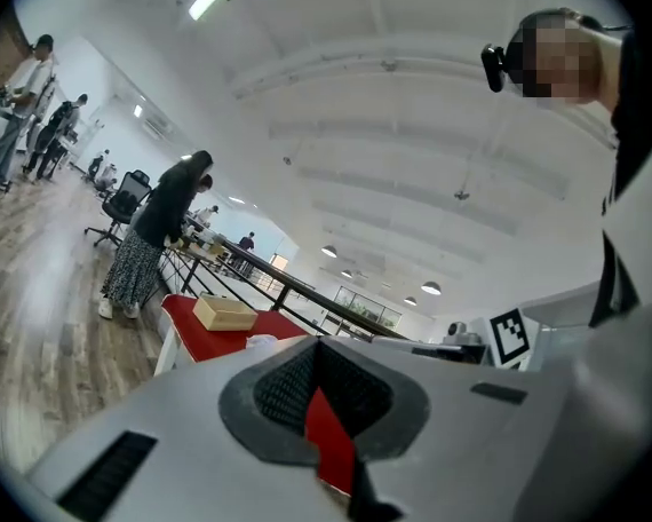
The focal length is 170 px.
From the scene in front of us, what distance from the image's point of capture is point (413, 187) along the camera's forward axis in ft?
10.514

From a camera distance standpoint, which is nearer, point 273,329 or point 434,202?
point 273,329

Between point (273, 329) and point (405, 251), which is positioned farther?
point (405, 251)

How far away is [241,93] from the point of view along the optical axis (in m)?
2.233

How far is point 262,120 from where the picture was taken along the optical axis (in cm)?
309.3

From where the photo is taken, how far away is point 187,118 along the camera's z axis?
1968mm

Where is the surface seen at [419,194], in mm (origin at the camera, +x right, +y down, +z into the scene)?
(2008, -1398, 3288)

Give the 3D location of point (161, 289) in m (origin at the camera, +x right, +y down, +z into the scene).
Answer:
(-2.201, 0.425, 1.760)

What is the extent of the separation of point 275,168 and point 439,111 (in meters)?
4.073

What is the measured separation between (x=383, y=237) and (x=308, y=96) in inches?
165.15

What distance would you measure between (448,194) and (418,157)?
1004 mm

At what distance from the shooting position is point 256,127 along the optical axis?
312.4 centimetres

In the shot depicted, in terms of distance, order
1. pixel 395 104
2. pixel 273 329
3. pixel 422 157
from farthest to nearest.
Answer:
pixel 422 157, pixel 395 104, pixel 273 329

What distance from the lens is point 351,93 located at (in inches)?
74.15

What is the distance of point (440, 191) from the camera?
9.532 feet

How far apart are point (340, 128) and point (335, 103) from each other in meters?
0.515

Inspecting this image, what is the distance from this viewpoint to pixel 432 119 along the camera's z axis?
5.734 feet

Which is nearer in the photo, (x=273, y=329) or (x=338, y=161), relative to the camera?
(x=273, y=329)

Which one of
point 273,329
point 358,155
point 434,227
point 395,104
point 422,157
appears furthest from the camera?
point 434,227

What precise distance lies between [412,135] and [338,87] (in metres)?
1.367

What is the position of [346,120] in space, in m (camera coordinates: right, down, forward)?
(0.378, -2.407, 2.427)

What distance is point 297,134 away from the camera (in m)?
3.168

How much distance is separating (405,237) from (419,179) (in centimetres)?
202.8
